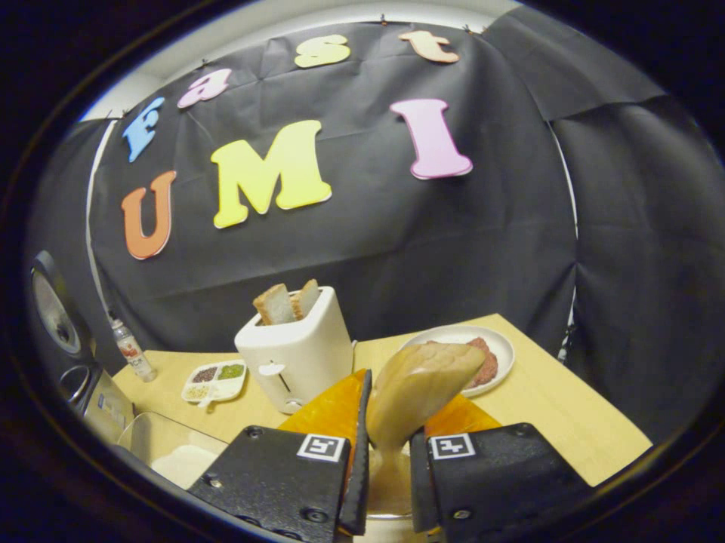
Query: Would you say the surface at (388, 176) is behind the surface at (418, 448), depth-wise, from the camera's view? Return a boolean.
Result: True
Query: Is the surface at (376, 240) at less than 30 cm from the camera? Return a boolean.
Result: False
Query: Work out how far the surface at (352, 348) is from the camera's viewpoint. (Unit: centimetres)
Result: Depth: 44.9 cm.
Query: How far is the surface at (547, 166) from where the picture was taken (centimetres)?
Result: 51.6 cm.
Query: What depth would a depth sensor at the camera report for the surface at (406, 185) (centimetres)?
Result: Looks like 56.4 cm.
